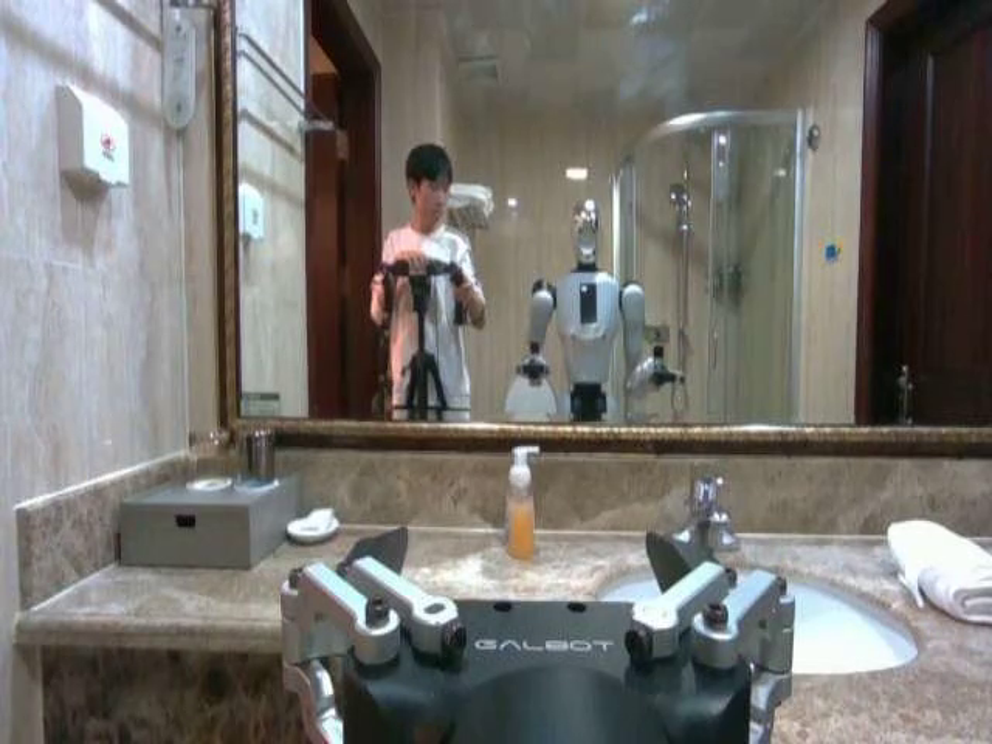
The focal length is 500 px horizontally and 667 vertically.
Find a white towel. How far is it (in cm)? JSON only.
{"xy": [941, 564], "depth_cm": 77.1}
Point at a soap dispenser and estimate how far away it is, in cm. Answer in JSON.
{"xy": [518, 495], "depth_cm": 95.6}
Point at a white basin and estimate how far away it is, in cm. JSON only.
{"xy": [842, 636], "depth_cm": 72.4}
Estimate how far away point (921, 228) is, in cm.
188.4
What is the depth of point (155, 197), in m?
1.024
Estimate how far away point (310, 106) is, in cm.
158.7
